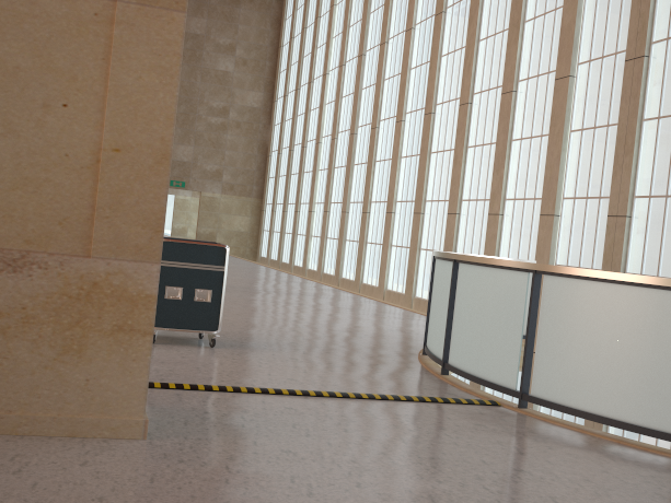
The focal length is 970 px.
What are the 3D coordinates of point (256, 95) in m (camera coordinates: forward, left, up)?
(62.52, 4.99, 9.95)

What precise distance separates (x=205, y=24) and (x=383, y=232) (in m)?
29.0

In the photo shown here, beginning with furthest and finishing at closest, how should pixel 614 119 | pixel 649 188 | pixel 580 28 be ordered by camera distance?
pixel 580 28, pixel 614 119, pixel 649 188

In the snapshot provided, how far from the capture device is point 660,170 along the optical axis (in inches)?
781

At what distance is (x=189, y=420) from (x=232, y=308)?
1250 cm

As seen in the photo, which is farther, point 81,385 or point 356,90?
point 356,90

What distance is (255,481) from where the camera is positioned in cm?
707

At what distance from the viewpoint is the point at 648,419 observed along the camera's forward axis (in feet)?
32.1

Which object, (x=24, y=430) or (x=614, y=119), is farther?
(x=614, y=119)

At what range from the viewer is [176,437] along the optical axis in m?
8.26

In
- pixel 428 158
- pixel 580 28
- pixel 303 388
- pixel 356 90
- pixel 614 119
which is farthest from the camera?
pixel 356 90

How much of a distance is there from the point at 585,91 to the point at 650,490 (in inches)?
664

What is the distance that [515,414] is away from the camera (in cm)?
1106

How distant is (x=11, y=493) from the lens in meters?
6.26

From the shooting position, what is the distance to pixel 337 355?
1495cm

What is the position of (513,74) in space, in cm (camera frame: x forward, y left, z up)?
(2712, -504, 499)

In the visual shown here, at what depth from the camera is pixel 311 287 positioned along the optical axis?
33499 mm

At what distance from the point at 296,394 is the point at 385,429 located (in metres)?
1.73

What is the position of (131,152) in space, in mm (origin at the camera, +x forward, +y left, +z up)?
(7990, 1638, 800)

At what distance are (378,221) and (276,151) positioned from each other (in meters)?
23.4

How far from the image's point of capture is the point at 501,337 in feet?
39.3

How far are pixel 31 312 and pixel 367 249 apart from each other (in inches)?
1266

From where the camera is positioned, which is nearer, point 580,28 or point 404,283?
point 580,28
